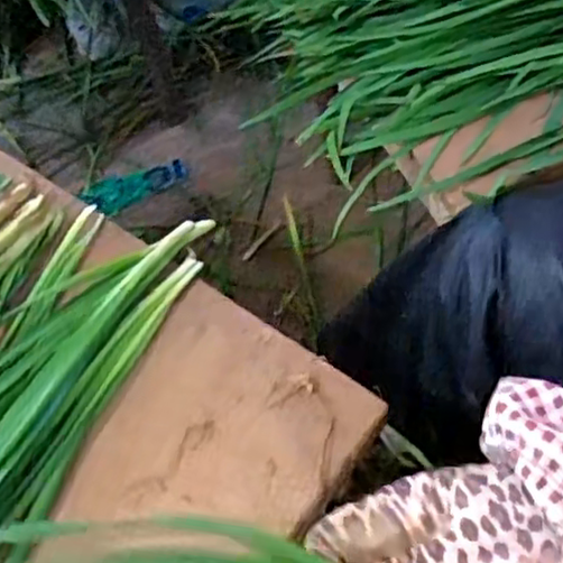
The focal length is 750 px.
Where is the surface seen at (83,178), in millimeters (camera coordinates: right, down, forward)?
(-273, -150, 1114)

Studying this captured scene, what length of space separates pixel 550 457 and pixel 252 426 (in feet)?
0.758

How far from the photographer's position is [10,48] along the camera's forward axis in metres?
1.254

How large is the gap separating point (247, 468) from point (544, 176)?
259 millimetres

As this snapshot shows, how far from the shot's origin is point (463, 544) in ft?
0.946

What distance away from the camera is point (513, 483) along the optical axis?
30.1cm

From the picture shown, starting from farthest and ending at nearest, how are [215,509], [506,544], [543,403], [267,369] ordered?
[267,369] > [215,509] > [543,403] > [506,544]

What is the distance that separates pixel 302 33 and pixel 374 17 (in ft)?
0.213

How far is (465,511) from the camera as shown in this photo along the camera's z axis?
0.971ft

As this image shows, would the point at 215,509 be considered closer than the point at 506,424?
No

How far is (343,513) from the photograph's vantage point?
31.9 cm

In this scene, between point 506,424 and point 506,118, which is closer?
point 506,424

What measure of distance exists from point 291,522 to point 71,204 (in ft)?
1.025

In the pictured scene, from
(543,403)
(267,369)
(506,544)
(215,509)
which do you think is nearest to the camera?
(506,544)

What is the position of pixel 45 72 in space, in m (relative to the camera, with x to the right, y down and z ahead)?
(-0.378, -0.344, 1.263)

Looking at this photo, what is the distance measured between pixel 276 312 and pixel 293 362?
1.425 ft

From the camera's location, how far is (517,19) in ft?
1.732

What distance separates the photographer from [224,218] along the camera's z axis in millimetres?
1012

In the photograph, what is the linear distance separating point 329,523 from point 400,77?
33.7 centimetres

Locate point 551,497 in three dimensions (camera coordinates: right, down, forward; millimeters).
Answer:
(103, 82, 287)

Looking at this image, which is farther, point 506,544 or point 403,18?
point 403,18

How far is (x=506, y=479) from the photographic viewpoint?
30.3cm

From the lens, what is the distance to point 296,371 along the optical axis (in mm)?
500
